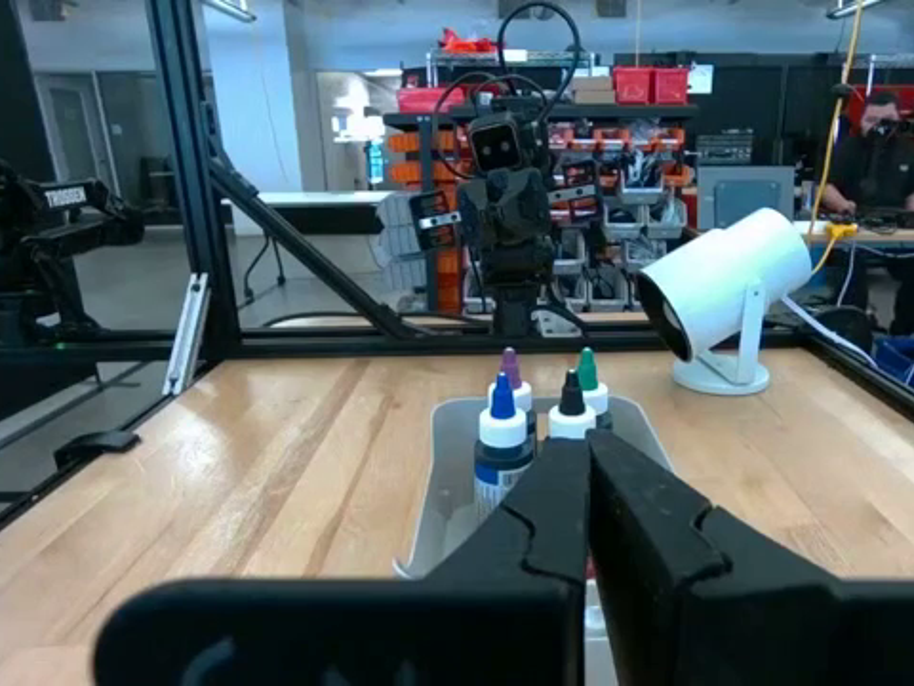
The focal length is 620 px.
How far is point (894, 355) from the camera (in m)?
2.590
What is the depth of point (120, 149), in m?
4.389
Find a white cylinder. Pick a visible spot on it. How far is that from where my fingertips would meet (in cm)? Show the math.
Where the fingertips would meet: pixel (585, 451), depth ≈ 10.9 cm
White cylinder: pixel (756, 250), depth ≈ 59.8 cm
Ahead = object depth - fingertip depth = 59.8 - 10.9 = 48.9 cm
Right of the fingertips ≈ 21.3 cm
Down from the fingertips ≈ -11.1 cm
Distance = √(ahead² + right² + down²) = √(48.9² + 21.3² + (-11.1)²) = 54.5 cm
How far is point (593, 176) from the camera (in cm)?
229.3
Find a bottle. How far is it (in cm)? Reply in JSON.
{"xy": [503, 446], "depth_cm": 35.2}
